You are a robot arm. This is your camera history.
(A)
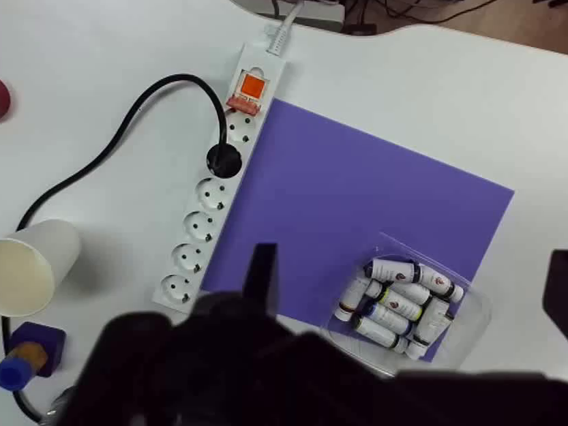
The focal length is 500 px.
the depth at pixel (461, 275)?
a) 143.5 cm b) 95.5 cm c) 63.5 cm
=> c)
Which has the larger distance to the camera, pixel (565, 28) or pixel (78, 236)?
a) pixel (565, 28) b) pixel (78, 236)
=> a)
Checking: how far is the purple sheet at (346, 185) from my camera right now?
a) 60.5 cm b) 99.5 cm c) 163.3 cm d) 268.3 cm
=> a)
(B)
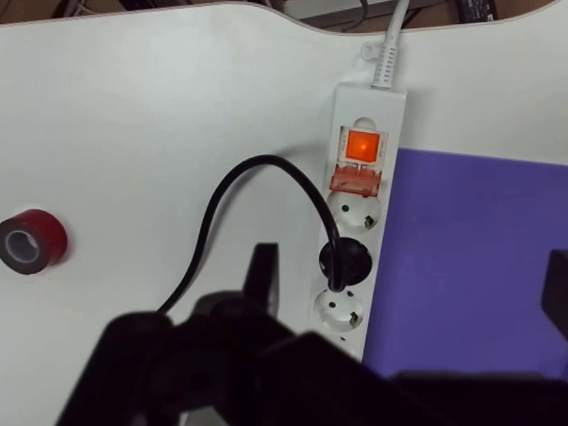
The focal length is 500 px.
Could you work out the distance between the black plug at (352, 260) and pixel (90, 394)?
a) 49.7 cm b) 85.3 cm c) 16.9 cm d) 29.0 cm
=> d)
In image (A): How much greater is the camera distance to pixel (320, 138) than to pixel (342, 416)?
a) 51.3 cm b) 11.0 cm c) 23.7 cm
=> a)
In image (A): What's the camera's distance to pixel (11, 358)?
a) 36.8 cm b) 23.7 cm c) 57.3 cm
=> c)
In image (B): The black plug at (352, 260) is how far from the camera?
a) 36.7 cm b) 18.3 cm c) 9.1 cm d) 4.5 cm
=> a)
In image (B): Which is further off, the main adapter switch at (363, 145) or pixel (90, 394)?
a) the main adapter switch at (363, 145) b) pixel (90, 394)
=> a)
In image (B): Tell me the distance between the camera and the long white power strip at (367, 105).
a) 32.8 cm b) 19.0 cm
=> a)
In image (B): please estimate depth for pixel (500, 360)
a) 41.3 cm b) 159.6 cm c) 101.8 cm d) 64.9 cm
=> a)
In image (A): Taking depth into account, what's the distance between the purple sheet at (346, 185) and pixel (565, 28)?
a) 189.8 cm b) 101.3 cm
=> b)
